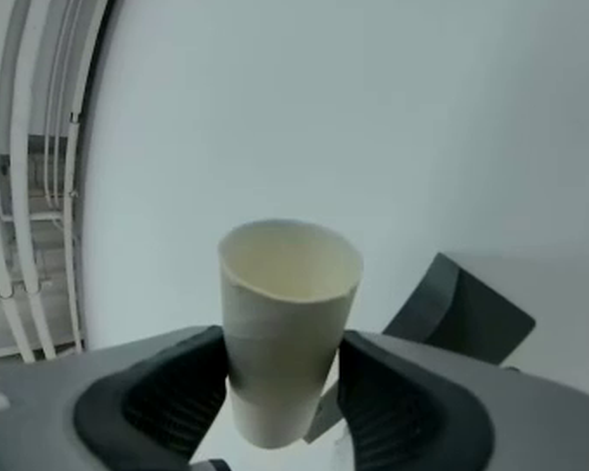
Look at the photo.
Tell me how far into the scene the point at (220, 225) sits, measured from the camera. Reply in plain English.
I'd estimate 37.5 cm.

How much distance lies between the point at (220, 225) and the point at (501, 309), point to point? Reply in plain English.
Estimated: 34.1 cm.

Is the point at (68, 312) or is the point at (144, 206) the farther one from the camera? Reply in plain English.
The point at (68, 312), I'd say.

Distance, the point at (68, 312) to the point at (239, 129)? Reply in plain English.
Estimated: 246.7 cm.

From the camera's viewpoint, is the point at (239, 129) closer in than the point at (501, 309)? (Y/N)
N

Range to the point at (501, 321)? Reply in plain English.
It's roughly 16.5 cm from the lens.

